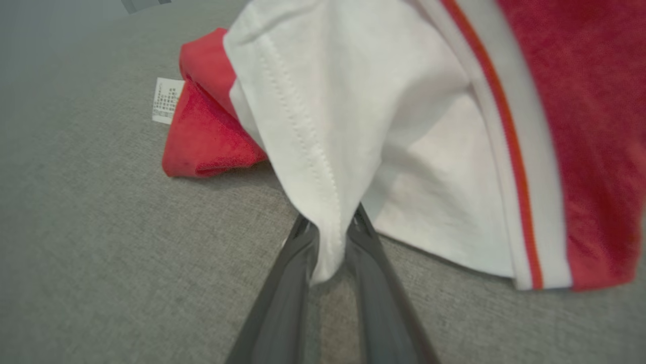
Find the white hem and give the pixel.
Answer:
(323, 152)

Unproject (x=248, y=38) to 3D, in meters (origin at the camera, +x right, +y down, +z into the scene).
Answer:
(-0.027, -0.053, 0.091)

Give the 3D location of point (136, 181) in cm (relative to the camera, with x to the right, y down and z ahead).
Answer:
(-11.6, 0.1, 15.2)

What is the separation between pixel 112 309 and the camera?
11.1 cm

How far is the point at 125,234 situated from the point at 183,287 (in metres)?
0.05

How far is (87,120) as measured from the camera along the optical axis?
8.03 inches

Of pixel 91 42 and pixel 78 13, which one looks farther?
pixel 78 13

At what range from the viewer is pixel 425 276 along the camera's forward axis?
0.10 metres

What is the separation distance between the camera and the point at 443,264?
0.330 ft

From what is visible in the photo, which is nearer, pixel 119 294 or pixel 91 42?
pixel 119 294

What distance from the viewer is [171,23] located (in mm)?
333

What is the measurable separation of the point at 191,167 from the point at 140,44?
10.97 inches

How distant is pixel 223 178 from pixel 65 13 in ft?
2.97

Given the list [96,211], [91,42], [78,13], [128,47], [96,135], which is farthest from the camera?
[78,13]

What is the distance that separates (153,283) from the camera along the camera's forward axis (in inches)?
4.48

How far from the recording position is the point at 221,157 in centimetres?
12.4

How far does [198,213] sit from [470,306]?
13.1 centimetres

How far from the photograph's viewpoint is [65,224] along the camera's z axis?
0.468 ft
